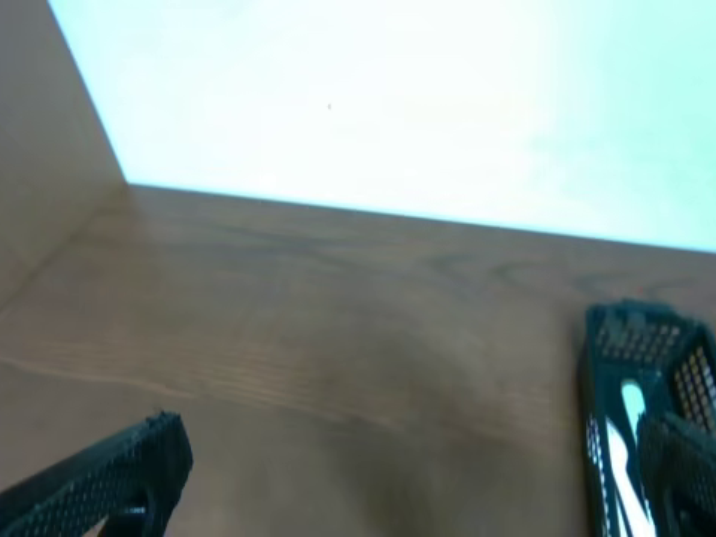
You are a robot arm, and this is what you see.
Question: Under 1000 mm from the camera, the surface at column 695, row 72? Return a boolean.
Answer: True

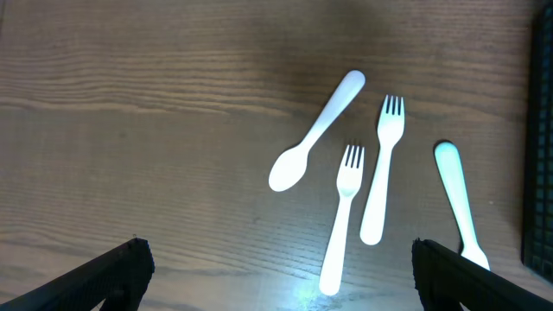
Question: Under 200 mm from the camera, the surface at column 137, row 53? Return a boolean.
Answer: False

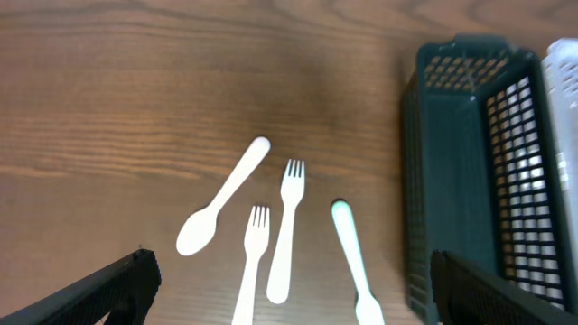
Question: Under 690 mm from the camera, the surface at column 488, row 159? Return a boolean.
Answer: True

